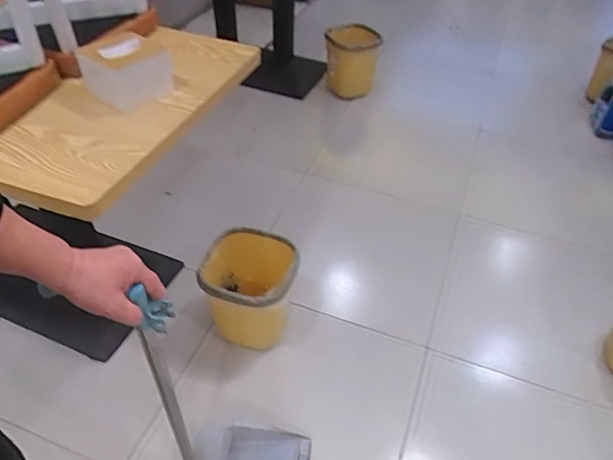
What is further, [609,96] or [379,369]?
[609,96]

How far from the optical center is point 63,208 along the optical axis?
715 millimetres

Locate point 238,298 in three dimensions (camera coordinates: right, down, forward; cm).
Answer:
(-16.0, 16.0, 117.6)

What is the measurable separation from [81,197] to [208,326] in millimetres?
758

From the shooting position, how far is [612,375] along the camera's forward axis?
1.280 meters

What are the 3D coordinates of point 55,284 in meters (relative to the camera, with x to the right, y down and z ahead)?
(-0.241, 0.053, 0.478)

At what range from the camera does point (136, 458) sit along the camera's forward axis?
1.107m

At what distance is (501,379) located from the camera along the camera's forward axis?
1.306 m

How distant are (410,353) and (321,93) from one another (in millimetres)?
1325

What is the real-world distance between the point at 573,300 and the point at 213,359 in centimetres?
135.7

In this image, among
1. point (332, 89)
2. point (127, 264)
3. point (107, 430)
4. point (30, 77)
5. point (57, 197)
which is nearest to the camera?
point (127, 264)

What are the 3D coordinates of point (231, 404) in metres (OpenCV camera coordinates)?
(-0.190, 0.445, 1.271)

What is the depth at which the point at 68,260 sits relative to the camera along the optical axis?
1.616ft

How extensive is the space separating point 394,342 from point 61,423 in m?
0.869

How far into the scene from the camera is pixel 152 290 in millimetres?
550

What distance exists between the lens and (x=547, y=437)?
1204mm

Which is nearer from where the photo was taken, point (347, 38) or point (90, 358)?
point (90, 358)

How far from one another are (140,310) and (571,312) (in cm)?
181.5

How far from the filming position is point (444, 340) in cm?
209.7

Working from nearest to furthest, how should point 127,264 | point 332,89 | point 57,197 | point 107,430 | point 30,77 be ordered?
point 127,264 < point 57,197 < point 30,77 < point 107,430 < point 332,89

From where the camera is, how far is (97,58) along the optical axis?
2.845 feet

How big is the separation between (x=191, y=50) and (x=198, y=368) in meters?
0.802

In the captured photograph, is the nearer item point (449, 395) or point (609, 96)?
point (449, 395)
